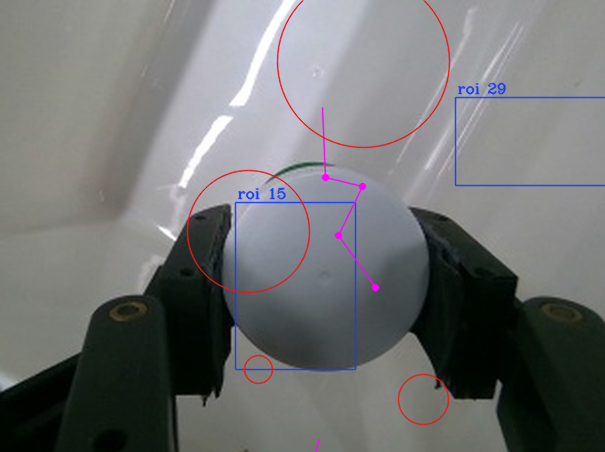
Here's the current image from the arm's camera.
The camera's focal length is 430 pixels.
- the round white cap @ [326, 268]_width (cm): 4.2
